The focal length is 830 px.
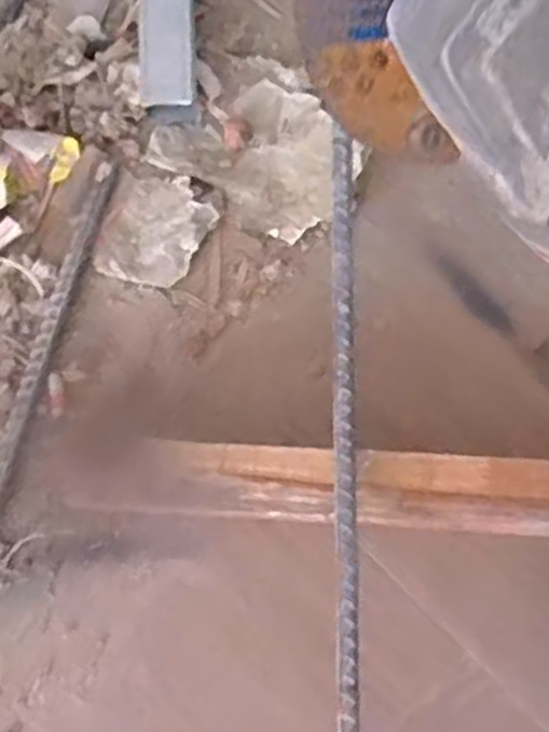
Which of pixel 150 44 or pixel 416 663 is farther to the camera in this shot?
pixel 150 44

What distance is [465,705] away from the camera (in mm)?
464

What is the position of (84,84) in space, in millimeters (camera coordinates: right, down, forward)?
(-125, -189, 606)

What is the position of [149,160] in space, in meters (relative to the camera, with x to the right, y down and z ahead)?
(-0.082, -0.138, 0.595)

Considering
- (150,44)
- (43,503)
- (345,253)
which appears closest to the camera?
(345,253)

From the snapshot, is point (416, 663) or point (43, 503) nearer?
point (416, 663)

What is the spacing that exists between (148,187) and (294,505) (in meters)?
0.248

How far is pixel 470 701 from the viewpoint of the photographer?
18.29 inches

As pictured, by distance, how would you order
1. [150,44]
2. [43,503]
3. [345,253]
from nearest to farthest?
[345,253] < [43,503] < [150,44]

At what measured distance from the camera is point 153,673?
1.632ft

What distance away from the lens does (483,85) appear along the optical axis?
0.198 m

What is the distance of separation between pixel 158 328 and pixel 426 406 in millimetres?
181

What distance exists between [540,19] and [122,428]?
394 millimetres

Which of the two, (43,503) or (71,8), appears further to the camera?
(71,8)

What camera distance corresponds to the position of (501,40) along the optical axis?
19.3cm

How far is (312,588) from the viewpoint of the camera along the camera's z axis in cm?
50.6

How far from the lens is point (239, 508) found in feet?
1.585

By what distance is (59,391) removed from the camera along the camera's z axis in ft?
1.779

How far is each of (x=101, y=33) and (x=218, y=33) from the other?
0.079 m

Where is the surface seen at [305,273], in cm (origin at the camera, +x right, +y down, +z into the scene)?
(2.3, -6.0, 56.0)

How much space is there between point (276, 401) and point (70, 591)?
0.171 metres

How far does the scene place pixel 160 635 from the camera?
50.3cm

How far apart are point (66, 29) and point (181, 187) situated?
0.146 m
